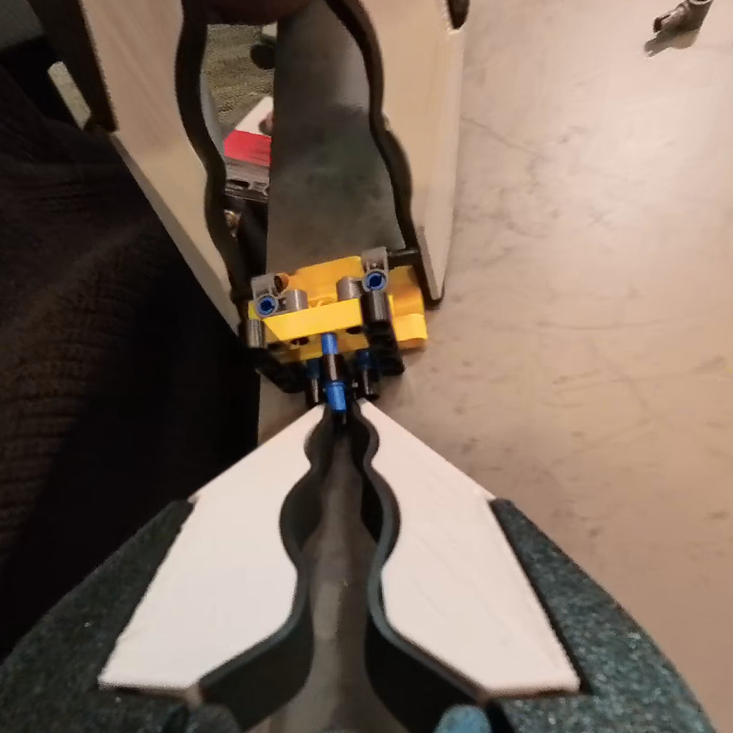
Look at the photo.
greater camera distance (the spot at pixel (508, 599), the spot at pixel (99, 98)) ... the spot at pixel (99, 98)
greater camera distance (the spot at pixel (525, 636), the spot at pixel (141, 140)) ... the spot at pixel (141, 140)
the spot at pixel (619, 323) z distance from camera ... 0.15 meters
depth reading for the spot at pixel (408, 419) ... 0.15 meters
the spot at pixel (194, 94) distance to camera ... 0.15 meters
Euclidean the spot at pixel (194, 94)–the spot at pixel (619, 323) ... 0.13 meters
